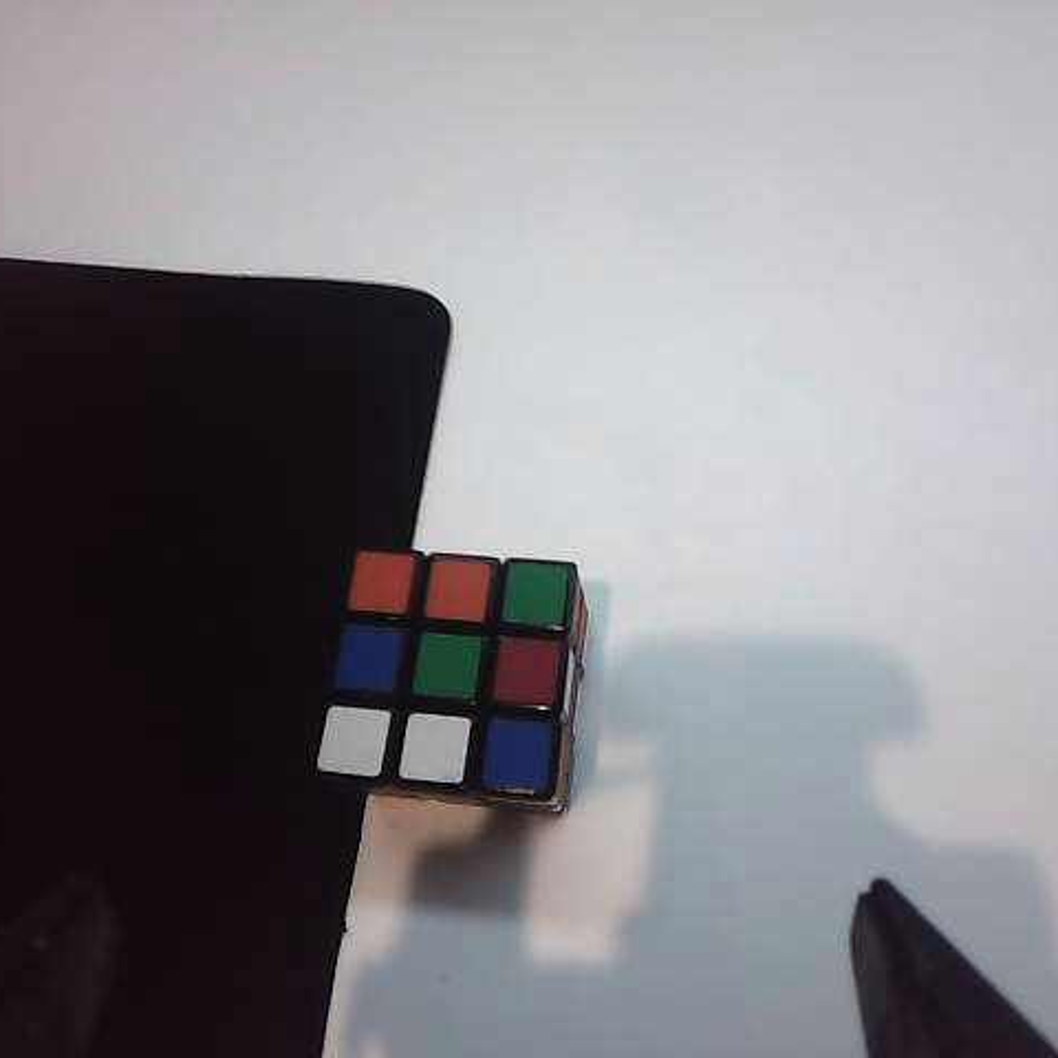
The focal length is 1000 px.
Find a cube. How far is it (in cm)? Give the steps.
Pixel: (459, 660)
Edges: (439, 799), (466, 555)
Apparent size = √((466 - 439)² + (799 - 555)²) = 245 px
Actual size ≈ 5.8 cm
Depth = focal length × actual size / apparent size = 1000 × 5.8 / 245 = 23.7 cm
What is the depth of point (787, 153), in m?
0.358
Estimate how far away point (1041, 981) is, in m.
0.262
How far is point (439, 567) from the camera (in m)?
0.245
